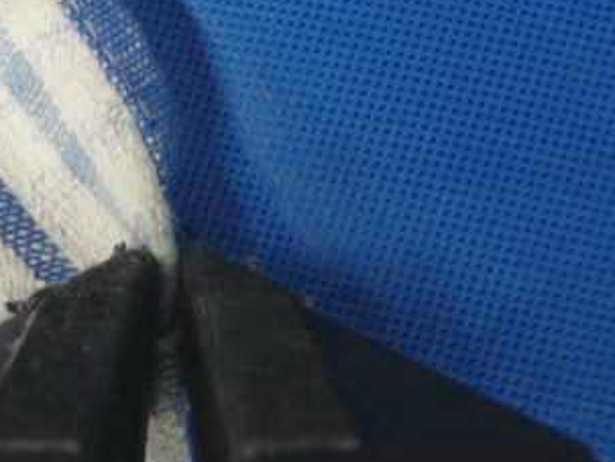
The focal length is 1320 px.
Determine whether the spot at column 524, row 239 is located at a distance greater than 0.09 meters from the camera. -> yes
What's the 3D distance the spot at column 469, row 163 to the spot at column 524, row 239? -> roughly 0.011 meters
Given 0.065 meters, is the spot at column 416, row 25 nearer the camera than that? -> no
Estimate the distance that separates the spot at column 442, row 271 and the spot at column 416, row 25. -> Looks like 0.030 meters.
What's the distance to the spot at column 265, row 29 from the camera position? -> The spot at column 265, row 29 sits about 0.159 meters away.
